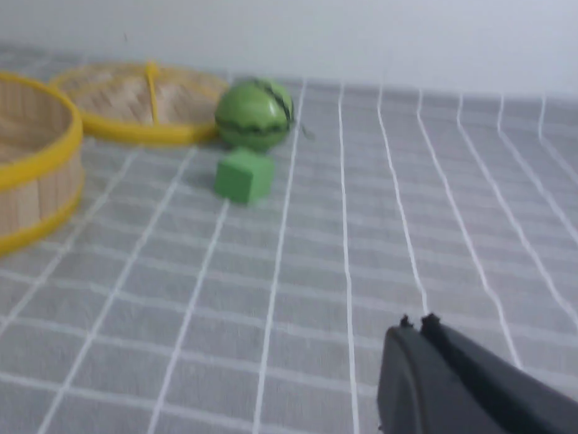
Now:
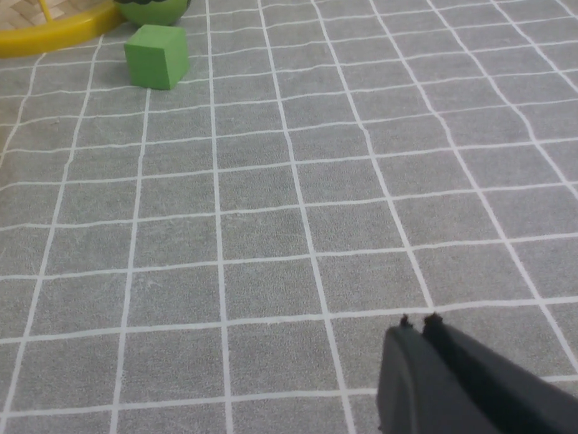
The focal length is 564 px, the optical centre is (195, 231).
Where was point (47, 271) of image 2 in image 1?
[99, 332]
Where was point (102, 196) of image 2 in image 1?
[165, 280]
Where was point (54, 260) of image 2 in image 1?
[108, 323]
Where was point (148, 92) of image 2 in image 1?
[226, 203]
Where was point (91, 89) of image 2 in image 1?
[176, 187]
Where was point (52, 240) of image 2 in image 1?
[109, 305]
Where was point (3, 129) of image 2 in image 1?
[89, 199]
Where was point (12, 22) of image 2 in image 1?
[123, 115]
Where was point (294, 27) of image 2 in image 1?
[370, 184]
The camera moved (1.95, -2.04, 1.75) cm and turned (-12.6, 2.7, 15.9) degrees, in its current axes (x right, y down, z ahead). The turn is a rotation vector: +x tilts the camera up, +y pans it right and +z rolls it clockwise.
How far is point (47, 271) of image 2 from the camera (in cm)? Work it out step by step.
Same point in image 1: (99, 332)
Lens distortion: small
Without the rotation = (99, 332) rotated by (12.6, -2.7, -15.9) degrees = (88, 235)
Shift in x = 88 - 47 = 41 px
Pixels from centre = 88 - 195 = -107 px
Depth = (focal length * move right - pixels from centre * move ahead) / shift = (564 * 1.95 - (-107) * 1.75) / 41 = (1099.8 - (-187.25)) / 41 = 1287.05 / 41 = 31.4 cm
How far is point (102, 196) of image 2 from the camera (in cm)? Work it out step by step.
Same point in image 1: (165, 280)
Lens distortion: small
Without the rotation = (165, 280) rotated by (12.6, -2.7, -15.9) degrees = (136, 167)
Shift in x = 136 - 102 = 34 px
Pixels from centre = 136 - 195 = -59 px
Depth = (focal length * move right - pixels from centre * move ahead) / shift = (564 * 1.95 - (-59) * 1.75) / 34 = (1099.8 - (-103.25)) / 34 = 1203.05 / 34 = 35.4 cm
